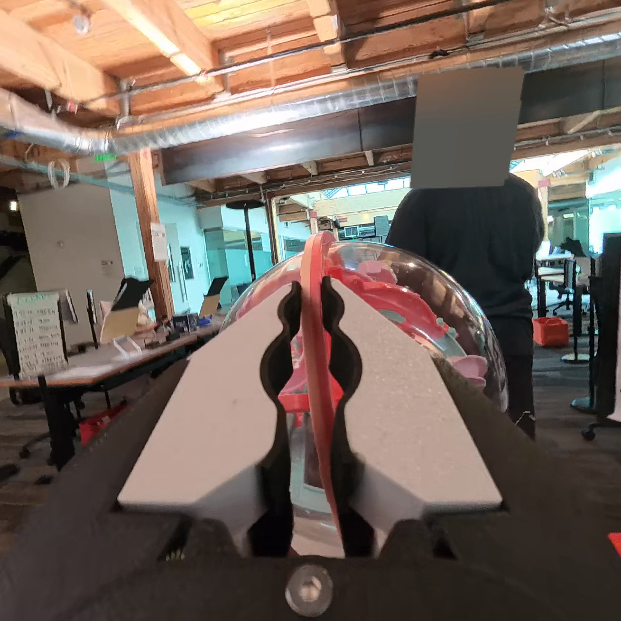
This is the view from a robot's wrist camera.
Question: How far do you reckon the spot at (366, 85) is from the sphere at (423, 312)?
Answer: The distance is about 3.97 metres.

Question: Estimate how far from the lens the sphere at (423, 312) is.
Answer: Roughly 0.17 metres.

Question: From where the camera sits, does the spot at (366, 85) lie nearer than the spot at (118, 472)?
Answer: nope

Question: I need the actual distance from the spot at (596, 476) to the spot at (388, 76), not the on-screen one.
Answer: 3.42 metres or so.

Question: Taking depth into account, what's the distance between the spot at (213, 296) and the spot at (118, 472)?
Answer: Around 3.98 metres.

